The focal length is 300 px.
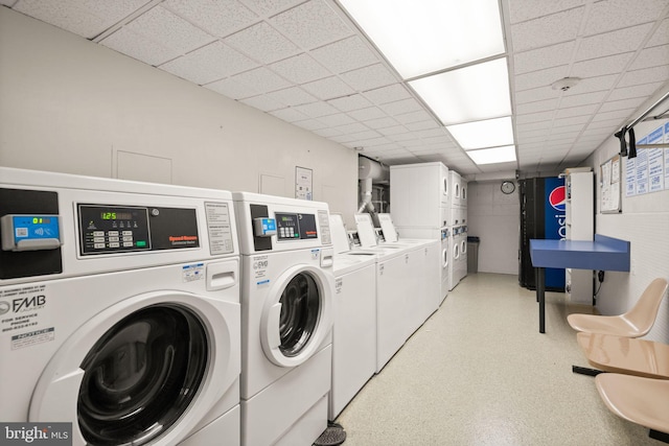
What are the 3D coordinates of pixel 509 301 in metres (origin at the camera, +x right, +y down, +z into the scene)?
(2.61, 1.17, 4.53)

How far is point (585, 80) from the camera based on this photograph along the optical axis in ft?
6.89

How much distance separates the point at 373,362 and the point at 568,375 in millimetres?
1555

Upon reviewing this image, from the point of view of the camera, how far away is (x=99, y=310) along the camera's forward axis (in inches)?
31.9

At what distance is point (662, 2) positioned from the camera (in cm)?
133

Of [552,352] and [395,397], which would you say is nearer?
[395,397]

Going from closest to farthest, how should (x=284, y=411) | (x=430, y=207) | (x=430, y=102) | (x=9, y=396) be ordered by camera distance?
(x=9, y=396) → (x=284, y=411) → (x=430, y=102) → (x=430, y=207)

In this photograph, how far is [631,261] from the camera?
277 cm

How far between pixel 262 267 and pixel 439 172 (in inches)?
152

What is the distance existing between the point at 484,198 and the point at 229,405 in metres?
7.01

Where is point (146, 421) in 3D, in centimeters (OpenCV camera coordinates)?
(-61, 64, 99)

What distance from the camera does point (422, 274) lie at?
365 cm

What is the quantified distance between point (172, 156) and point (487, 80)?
227 cm

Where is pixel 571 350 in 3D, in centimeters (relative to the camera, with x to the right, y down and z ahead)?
(222, 120, 286)

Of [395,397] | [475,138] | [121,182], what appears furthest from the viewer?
[475,138]

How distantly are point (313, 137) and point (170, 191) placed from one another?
2.55m

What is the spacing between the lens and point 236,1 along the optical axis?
53.3 inches

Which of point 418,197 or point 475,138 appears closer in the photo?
point 475,138

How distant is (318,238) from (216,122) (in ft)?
4.50

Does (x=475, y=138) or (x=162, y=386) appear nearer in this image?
(x=162, y=386)

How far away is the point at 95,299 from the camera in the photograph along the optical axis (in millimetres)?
805

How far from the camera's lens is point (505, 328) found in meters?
3.44

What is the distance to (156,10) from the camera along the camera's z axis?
1408mm
